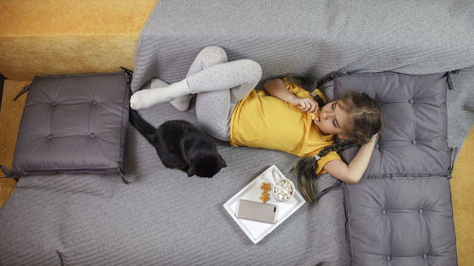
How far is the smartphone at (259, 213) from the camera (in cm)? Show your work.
Edge pixels: (237, 208), (276, 214)
True size across the line of sight ≈ 20.3 cm
Apparent size = √((276 - 237)² + (214 - 208)²) = 39 px
Focal length ≈ 290 px
Distance = focal length × true size / apparent size = 290 × 20.3 / 39 = 150.9 cm
